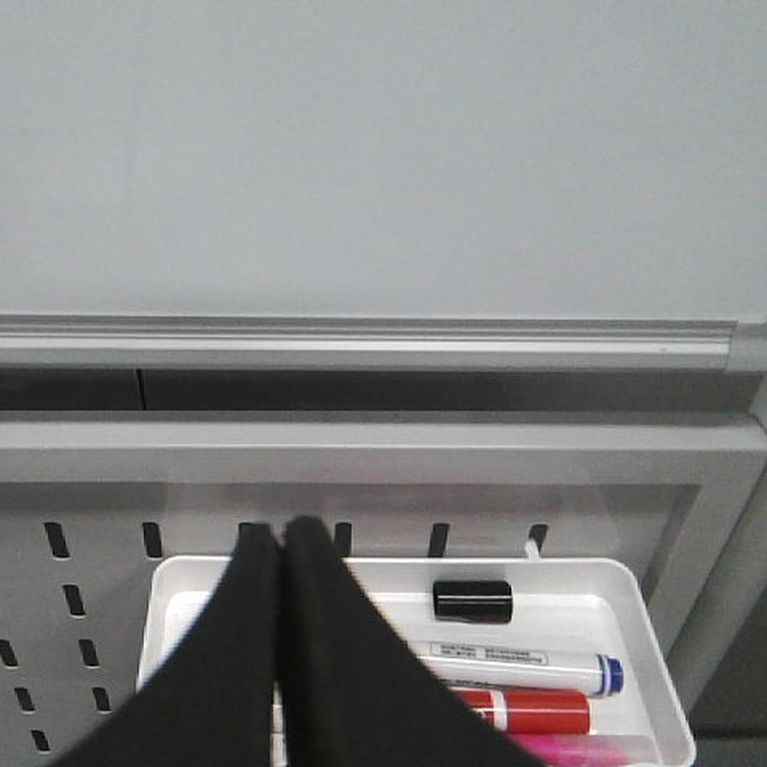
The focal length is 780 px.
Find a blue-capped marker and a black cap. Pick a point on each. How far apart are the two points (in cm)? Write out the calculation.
Blue-capped marker: pixel (523, 659), depth ≈ 30.4 cm
Black cap: pixel (473, 601), depth ≈ 32.2 cm
Difference in the image plane ≈ 2.2 cm
Depth difference = 32.2 − 30.4 = 1.8 cm
Distance = √(difference in the image plane² + depth difference²) = √(2.2² + 1.8²) = 2.8 cm
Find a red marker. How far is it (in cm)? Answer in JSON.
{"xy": [531, 707], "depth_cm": 28.6}
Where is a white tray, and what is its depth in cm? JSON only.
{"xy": [643, 600], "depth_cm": 31.1}
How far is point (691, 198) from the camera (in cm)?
23.1
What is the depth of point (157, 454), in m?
0.287
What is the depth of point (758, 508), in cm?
29.1
